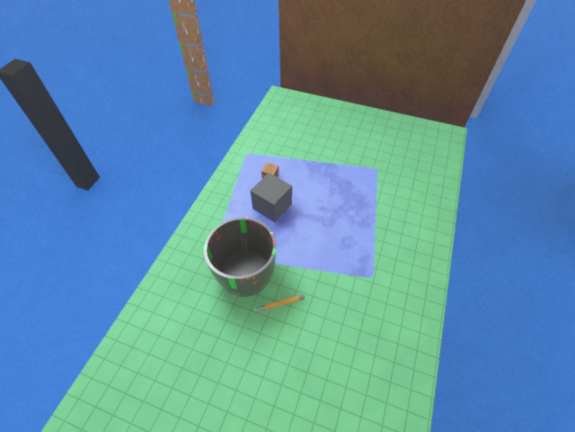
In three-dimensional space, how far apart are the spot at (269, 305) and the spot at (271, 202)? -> approximately 0.203 m
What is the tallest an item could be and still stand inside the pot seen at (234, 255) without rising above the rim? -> approximately 0.095 m
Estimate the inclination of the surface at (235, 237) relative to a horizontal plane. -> approximately 83 degrees
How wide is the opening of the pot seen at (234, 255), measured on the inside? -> approximately 0.115 m
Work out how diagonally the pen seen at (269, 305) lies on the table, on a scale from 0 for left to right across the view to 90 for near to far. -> approximately 16 degrees
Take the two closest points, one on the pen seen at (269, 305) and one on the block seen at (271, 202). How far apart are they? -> approximately 0.175 m
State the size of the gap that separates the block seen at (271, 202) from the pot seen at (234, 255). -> approximately 0.070 m
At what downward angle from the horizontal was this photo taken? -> approximately 53 degrees
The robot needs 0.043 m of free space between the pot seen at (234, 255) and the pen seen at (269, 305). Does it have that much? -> no
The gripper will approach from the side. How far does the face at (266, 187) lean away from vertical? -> approximately 90 degrees
